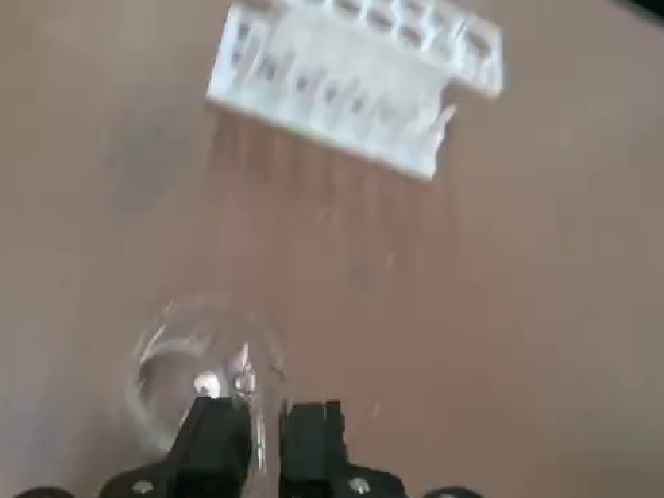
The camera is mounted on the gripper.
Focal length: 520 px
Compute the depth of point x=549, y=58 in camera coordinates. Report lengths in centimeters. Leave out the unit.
66.1
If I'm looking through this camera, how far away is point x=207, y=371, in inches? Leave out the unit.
13.7
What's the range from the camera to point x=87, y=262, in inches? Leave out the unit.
13.4
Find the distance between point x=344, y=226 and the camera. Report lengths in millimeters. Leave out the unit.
440
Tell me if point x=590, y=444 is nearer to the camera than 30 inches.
Yes.
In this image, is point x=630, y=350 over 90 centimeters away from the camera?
No.
